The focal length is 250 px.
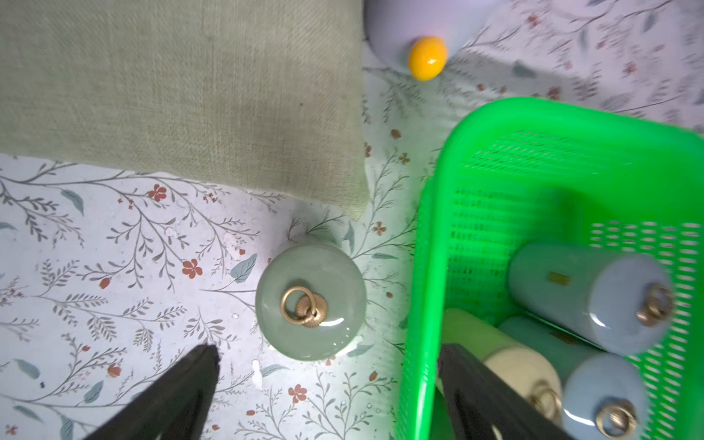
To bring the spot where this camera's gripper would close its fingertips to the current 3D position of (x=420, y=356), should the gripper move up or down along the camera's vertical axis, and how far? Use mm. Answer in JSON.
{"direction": "down", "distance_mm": 37}

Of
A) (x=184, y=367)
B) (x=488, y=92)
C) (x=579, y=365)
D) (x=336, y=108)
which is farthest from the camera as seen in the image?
(x=488, y=92)

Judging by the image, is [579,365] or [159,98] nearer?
[159,98]

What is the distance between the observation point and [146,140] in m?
0.145

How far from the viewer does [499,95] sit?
267 millimetres

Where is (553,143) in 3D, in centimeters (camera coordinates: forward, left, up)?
(19.8, -17.5, 5.6)

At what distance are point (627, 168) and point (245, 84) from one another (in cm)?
31.9

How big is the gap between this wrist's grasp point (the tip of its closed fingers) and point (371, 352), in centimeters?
19.1

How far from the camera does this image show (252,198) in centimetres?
24.5

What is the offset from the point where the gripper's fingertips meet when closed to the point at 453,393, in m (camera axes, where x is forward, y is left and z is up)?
(-0.008, -0.041, -0.008)

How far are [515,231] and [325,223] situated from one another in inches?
8.33

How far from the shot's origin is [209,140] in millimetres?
148

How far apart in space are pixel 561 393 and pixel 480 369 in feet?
0.662

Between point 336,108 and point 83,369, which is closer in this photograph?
point 336,108

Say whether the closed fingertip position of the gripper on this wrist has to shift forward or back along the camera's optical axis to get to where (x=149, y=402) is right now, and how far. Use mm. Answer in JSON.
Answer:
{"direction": "back", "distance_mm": 32}

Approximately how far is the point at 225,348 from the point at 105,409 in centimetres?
12.3

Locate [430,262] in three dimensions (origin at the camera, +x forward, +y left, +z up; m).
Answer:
(0.165, -0.063, -0.028)

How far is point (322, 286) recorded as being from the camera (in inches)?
6.47

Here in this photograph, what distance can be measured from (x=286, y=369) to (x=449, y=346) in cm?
21.2

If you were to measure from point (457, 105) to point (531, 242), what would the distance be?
0.164 meters

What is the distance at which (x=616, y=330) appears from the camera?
191mm

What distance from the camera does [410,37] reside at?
0.672 ft

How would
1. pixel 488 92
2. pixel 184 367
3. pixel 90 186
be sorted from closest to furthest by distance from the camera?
pixel 184 367 → pixel 90 186 → pixel 488 92

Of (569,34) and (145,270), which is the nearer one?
(145,270)

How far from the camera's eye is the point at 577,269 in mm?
214

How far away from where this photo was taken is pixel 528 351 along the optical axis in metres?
0.187

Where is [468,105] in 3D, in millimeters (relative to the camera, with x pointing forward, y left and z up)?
(266, -142, 113)
